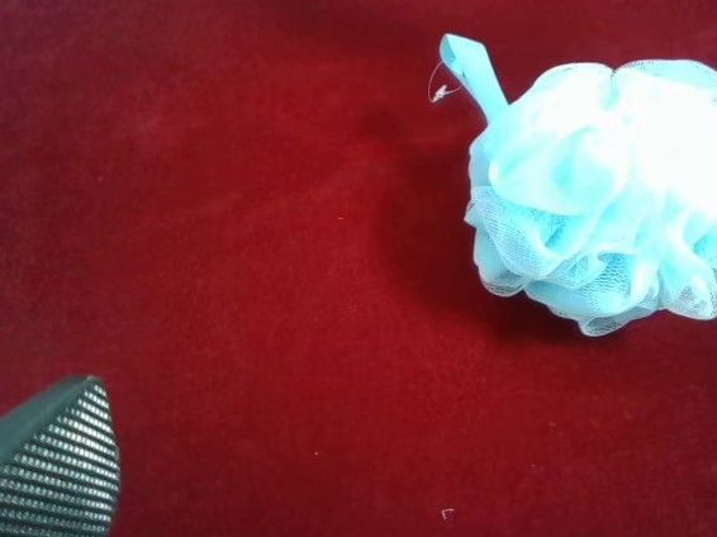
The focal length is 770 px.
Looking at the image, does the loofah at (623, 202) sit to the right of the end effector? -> yep
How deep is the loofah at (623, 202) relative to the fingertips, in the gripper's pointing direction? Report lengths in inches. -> 8.1
